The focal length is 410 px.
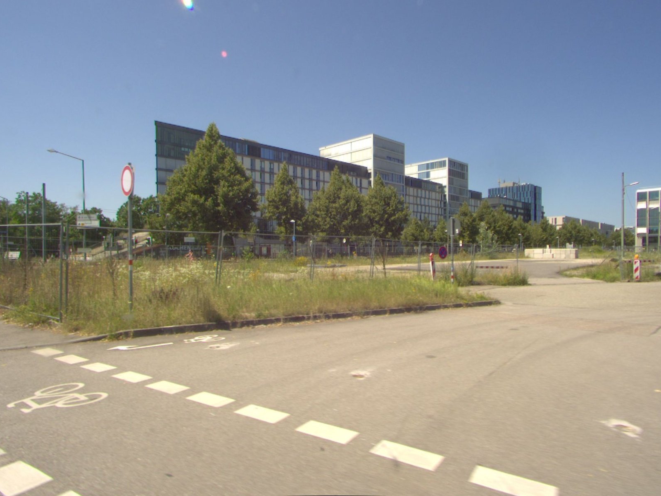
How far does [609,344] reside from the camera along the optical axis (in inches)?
280

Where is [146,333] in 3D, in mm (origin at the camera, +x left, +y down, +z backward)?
(3498, 1561, -7680)

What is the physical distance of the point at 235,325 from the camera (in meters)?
8.68

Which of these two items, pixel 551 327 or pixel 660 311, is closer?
pixel 551 327

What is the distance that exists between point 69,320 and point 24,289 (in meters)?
2.76

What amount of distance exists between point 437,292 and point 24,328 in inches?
404

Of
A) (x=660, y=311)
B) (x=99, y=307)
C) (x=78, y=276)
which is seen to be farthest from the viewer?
(x=660, y=311)

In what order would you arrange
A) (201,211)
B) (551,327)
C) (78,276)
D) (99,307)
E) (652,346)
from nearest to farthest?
(652,346)
(99,307)
(551,327)
(78,276)
(201,211)

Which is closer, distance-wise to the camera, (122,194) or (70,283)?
(122,194)

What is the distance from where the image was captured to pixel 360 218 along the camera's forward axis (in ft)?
184

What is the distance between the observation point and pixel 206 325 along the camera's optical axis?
8374 millimetres

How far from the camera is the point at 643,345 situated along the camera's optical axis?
23.0 ft

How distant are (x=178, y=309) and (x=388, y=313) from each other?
520 cm

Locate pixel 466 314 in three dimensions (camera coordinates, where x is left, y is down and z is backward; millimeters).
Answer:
(-3629, 1712, -10810)

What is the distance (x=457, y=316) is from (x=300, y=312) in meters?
4.10

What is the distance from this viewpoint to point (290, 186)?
52406 millimetres

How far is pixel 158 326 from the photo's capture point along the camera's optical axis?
7905 mm

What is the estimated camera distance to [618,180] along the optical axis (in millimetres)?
42041

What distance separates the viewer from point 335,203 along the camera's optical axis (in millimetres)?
55779

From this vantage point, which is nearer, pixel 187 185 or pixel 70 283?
pixel 70 283

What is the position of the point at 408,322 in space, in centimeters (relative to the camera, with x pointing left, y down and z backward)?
(-182, 167, -941)

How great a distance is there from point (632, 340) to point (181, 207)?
39.0 metres

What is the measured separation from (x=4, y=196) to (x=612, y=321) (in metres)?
77.5
